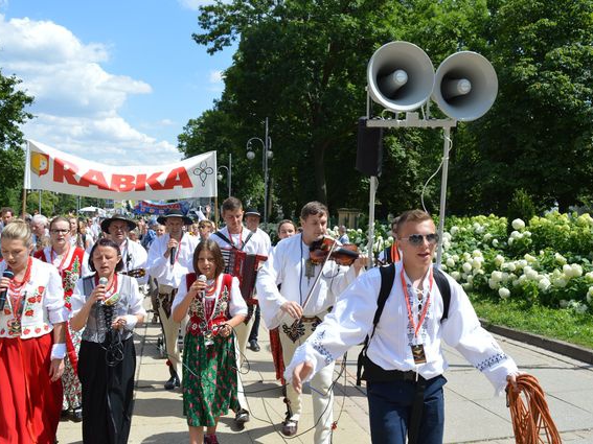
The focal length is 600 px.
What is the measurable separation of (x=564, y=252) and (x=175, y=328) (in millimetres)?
8212

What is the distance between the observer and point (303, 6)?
92.5ft

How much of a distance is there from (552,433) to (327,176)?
106 ft

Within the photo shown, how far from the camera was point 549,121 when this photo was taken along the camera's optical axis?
1002 inches

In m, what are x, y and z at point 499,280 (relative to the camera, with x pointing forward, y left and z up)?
(11.29, -3.83, -1.10)

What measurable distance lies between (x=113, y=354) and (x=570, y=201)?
24950mm

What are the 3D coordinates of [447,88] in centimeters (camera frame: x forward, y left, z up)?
(629, -158, 140)

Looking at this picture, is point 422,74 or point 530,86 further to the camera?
point 530,86

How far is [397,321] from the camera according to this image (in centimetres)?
317

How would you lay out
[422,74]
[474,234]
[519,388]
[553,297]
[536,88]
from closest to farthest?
1. [519,388]
2. [422,74]
3. [553,297]
4. [474,234]
5. [536,88]

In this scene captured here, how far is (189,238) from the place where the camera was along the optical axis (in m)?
7.99

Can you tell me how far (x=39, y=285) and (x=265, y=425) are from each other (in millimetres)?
2334

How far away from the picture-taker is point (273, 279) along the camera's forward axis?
16.7 feet

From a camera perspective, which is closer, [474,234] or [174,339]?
[174,339]

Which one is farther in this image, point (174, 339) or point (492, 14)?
point (492, 14)

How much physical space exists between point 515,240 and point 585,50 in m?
15.4

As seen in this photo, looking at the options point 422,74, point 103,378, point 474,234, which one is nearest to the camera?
point 103,378

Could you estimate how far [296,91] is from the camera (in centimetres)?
2768

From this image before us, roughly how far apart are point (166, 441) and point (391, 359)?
2.66m

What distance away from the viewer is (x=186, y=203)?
160ft

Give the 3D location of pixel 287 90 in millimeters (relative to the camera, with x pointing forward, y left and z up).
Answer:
(27573, 429, 6034)

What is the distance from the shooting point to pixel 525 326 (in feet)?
31.0

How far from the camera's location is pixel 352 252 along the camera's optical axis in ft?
15.5
